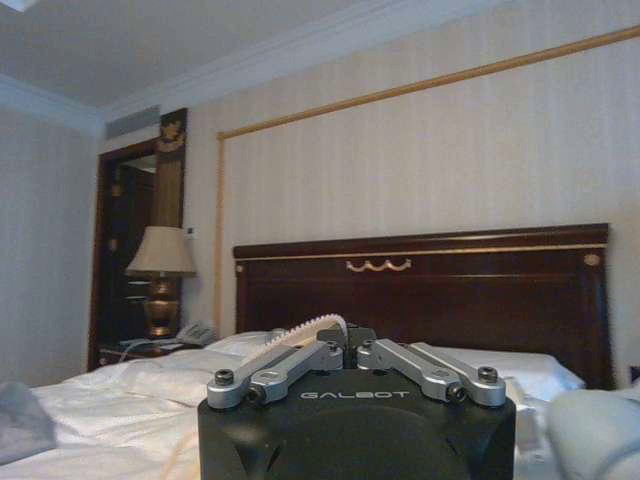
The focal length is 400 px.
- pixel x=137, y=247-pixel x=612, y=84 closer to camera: Pixel x=612, y=84
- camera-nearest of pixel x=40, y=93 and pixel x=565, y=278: Pixel x=565, y=278
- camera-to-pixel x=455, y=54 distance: 195cm
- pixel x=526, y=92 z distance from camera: 177cm
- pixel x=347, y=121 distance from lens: 224cm
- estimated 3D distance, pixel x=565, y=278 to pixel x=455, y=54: 119cm
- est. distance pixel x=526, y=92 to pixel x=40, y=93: 355cm
